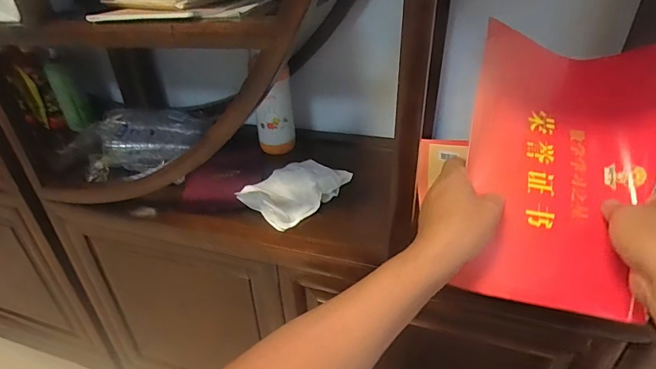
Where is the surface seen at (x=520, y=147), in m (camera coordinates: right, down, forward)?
(0.201, -0.039, 0.444)

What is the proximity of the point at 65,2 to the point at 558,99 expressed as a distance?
626mm

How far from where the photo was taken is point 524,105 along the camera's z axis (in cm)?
45.7

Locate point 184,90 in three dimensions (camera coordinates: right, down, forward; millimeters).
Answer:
(-357, -231, 973)

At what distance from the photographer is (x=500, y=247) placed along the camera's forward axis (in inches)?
16.16

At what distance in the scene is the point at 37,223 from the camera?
0.724 metres

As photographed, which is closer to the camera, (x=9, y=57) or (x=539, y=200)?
(x=539, y=200)

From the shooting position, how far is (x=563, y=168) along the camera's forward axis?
44.2cm

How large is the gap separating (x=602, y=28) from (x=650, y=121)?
265mm

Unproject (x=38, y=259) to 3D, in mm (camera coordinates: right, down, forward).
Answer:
(-627, 161, 825)

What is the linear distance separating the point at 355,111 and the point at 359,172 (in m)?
0.215

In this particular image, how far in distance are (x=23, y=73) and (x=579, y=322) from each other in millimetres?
1060

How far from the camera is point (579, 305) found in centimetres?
40.3

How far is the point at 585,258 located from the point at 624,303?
49mm

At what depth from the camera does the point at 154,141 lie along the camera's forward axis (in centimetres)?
72.8

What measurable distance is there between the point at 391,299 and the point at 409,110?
179 millimetres

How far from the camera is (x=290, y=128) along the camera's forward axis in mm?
752

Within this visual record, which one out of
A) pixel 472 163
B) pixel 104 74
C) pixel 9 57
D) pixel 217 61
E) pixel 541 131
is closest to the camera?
pixel 472 163

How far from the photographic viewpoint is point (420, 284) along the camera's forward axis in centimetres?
33.9

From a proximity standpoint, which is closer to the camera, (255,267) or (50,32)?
(50,32)

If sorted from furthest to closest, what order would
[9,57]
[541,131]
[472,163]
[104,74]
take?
[104,74]
[9,57]
[541,131]
[472,163]

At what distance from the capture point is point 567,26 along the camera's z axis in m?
0.630

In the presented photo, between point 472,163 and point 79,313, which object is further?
point 79,313
